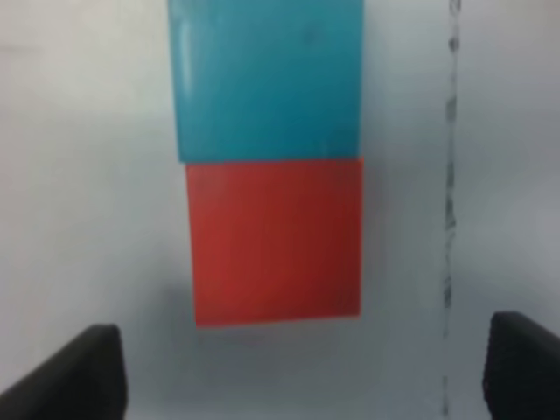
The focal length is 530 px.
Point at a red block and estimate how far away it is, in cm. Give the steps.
Position in the image: (300, 247)
Opposite edges: (192, 246), (359, 238)
Size in the image = √((359 − 192)² + (246 − 238)²) = 167 px
True size ≈ 4.0 cm
Distance = focal length × true size / size in the image = 530 × 4.0 / 167 = 12.7 cm
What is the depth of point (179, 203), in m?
0.152
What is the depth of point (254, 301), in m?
0.129
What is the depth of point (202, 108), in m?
0.117
